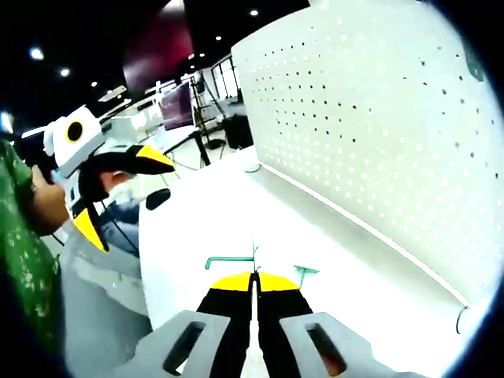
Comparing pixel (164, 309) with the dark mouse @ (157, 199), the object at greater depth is the dark mouse @ (157, 199).
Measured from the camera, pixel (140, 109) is 4156 mm away.
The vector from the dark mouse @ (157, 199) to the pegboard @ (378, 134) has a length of 567 mm.
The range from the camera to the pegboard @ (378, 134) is 166 mm.
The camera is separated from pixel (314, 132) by 269 mm.
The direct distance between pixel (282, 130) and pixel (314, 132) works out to 94 mm.
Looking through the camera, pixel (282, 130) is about 346 mm away.
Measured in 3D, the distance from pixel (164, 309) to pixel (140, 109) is 6283 mm.
